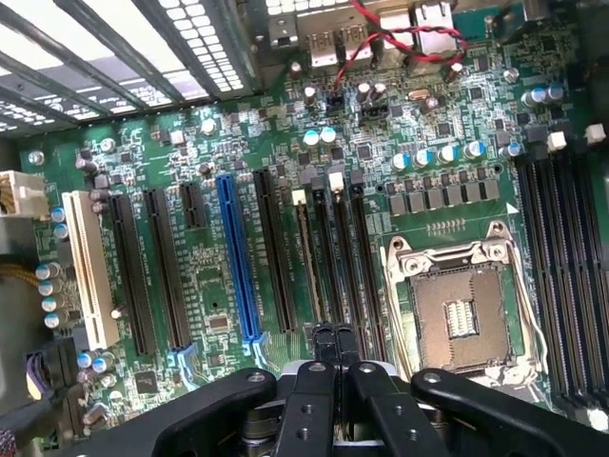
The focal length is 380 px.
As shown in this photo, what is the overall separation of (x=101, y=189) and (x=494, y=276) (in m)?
0.224

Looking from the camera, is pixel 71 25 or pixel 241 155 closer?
pixel 71 25

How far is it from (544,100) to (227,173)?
0.179 metres

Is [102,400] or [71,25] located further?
[102,400]

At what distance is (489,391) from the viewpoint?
0.096m

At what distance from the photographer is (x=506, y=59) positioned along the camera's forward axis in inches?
8.13

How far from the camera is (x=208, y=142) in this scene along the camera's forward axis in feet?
0.690

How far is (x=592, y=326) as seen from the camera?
0.671 ft

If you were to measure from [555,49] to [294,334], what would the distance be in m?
0.216

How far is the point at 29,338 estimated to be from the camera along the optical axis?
0.667ft

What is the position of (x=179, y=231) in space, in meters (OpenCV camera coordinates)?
(-0.070, -0.001, 0.212)

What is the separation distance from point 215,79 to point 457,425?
170 millimetres

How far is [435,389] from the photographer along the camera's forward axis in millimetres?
98

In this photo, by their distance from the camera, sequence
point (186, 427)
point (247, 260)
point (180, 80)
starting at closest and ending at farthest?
1. point (186, 427)
2. point (180, 80)
3. point (247, 260)

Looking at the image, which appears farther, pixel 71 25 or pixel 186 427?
pixel 71 25

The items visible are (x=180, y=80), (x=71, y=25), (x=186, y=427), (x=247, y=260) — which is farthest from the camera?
(x=247, y=260)

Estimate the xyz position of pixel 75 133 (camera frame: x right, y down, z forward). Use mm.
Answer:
(-130, -56, 211)

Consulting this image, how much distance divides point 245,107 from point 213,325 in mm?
124

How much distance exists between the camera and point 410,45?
18.0cm

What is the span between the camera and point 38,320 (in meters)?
0.210

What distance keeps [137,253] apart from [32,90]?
3.57 inches

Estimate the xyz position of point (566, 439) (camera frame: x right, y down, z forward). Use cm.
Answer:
(5.3, 4.2, 7.5)

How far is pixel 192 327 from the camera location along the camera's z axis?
213 millimetres
